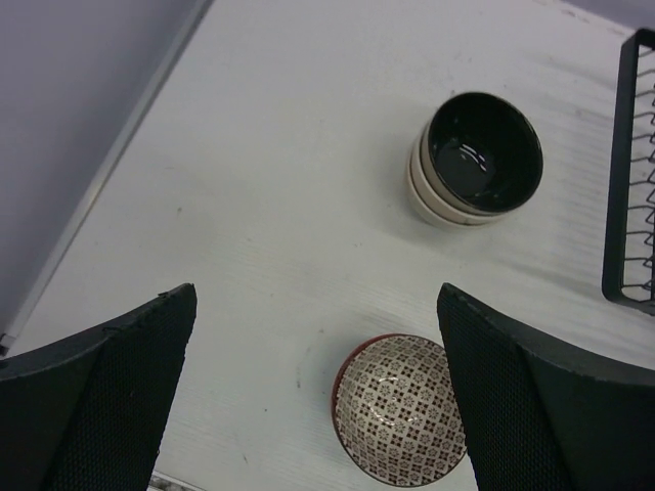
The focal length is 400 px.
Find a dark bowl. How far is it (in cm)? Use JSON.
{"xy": [483, 143], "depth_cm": 38.9}
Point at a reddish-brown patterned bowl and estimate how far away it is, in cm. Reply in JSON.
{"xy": [396, 419], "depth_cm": 36.3}
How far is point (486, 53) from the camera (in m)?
0.51
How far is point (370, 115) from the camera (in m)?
0.46
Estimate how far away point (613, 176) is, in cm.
34.2
